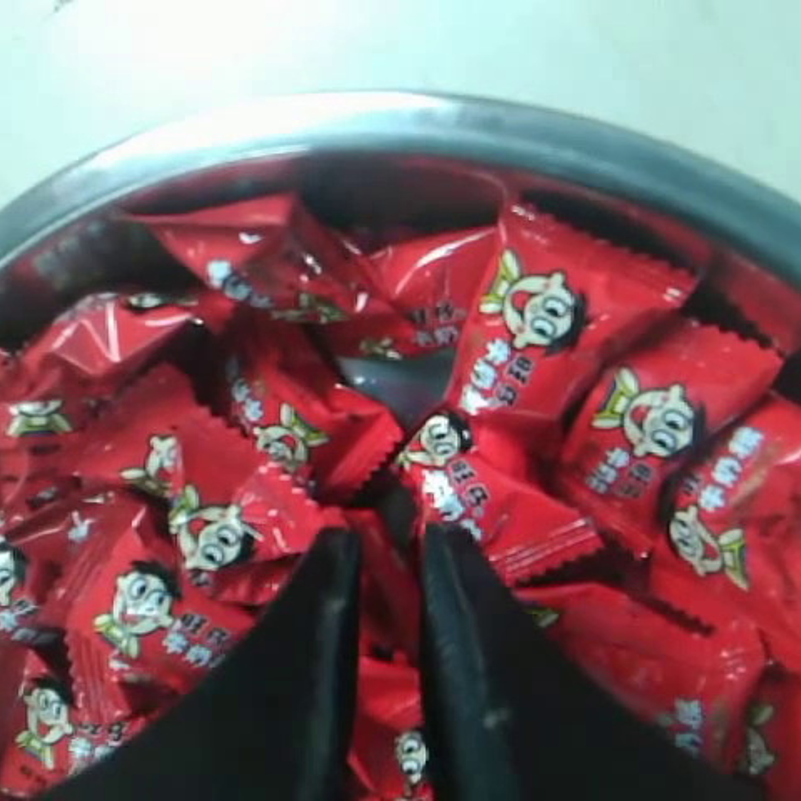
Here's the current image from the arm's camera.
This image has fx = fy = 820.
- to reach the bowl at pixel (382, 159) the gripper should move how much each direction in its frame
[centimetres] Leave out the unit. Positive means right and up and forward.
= -0.1, 5.8, 2.0
